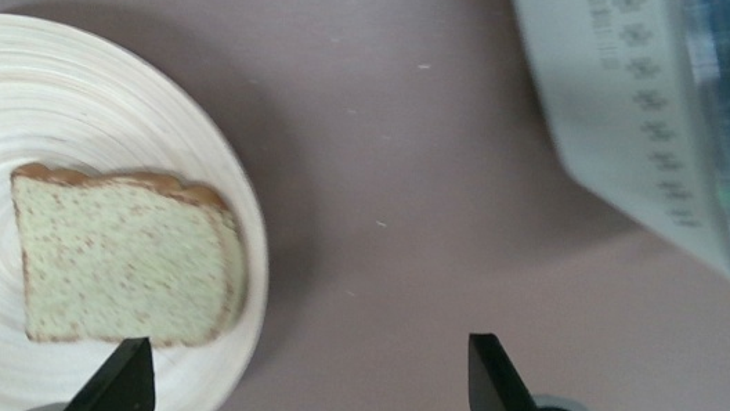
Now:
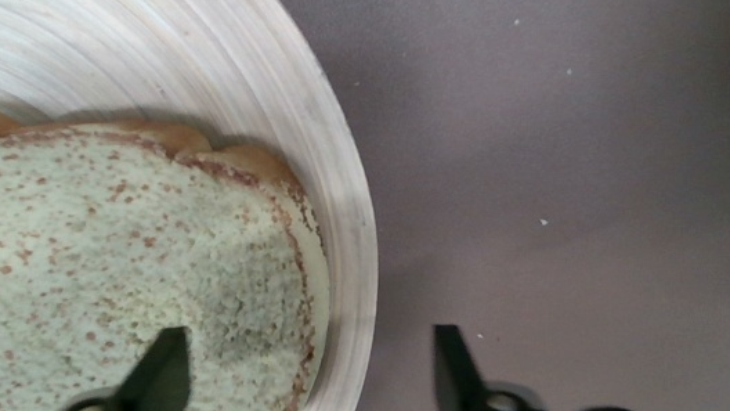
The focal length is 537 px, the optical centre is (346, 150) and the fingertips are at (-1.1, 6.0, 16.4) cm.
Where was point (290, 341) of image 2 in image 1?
[220, 284]
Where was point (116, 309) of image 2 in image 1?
[135, 270]
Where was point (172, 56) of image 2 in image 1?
[160, 142]
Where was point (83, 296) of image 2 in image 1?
[119, 264]
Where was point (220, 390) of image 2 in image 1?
[188, 312]
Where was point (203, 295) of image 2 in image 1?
[177, 261]
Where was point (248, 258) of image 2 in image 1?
[197, 242]
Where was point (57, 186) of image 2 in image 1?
[105, 208]
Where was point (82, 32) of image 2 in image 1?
[116, 131]
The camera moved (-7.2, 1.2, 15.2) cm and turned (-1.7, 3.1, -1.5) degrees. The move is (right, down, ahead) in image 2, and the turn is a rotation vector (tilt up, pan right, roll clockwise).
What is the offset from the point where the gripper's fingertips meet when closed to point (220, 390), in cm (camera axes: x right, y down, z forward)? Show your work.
Match in image 1: (188, 312)
Lens distortion: small
Without the rotation = (188, 312) rotated by (1.7, -3.1, 1.5) degrees = (153, 293)
Parallax in y = 293 - 390 = -97 px
Pixels from centre = 293 - 150 = 143 px
Depth = (focal length · move down - pixels from centre · move ahead) / parallax = (537 · 1.2 - 143 · 15.2) / (-97) = (644.4 - 2173.6) / (-97) = -1529.2 / (-97) = 15.8 cm
Right of the camera = (x - centre x) · depth / focal length = (220 - 346) · 15.8 / 537 = -3.7 cm
Down from the camera = (y - centre y) · depth / focal length = (390 - 150) · 15.8 / 537 = 7.1 cm
Offset = (right, down, depth) - fingertips = (-3.7, 7.1, 15.8) - (-1.1, 6.0, 16.4) = (-2.6, 1.1, -0.6) cm
Between the fingers? maybe
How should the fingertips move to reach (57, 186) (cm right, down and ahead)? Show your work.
Match in image 1: (105, 208)
Lens distortion: small, but the parallax is too slight for a reliable depth
Depth by eye ≈ 15.6 cm
Right of the camera = (x - centre x) · depth / focal length = (57 - 346) · 15.6 / 537 = -8.4 cm
Down from the camera = (y - centre y) · depth / focal length = (186 - 150) · 15.6 / 537 = 1.0 cm
Offset = (right, down, depth) - fingertips = (-8.4, 1.0, 15.6) - (-1.1, 6.0, 16.4) = (-7.3, -5.0, -0.8) cm
Between the fingers? no
